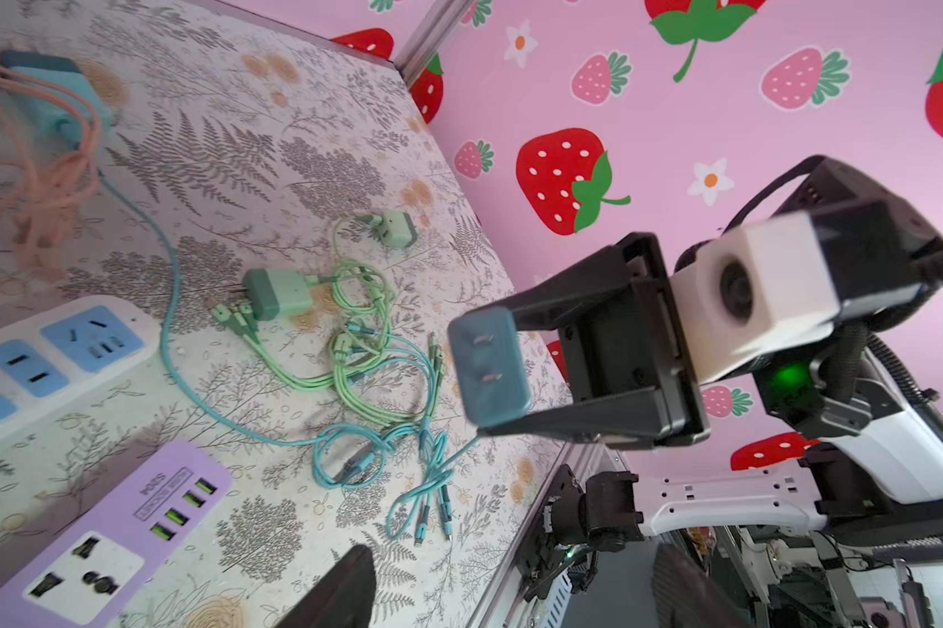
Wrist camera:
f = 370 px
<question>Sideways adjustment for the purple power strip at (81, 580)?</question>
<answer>Approximately 0.240m left.</answer>
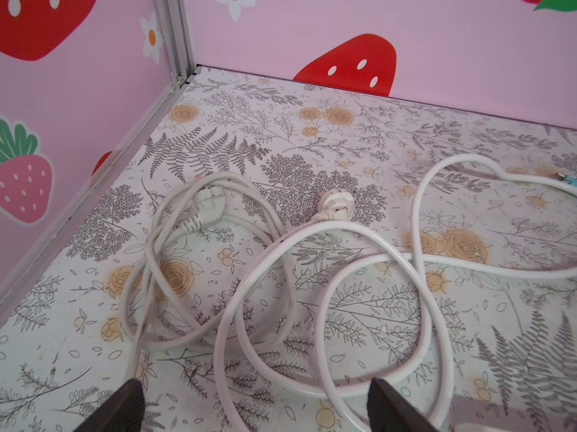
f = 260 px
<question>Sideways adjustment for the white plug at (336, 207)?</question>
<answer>Approximately 0.075m right.</answer>
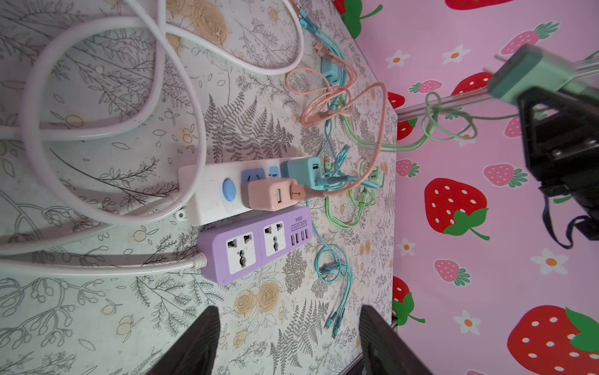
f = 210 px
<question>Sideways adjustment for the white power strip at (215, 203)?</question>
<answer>Approximately 0.069m left.</answer>
